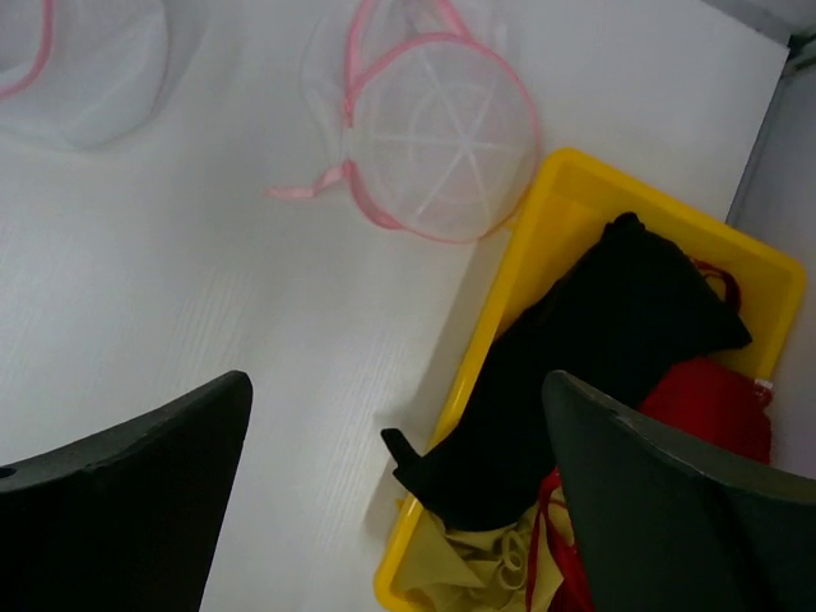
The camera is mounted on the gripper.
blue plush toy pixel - not visible
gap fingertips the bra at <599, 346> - 28.8 cm
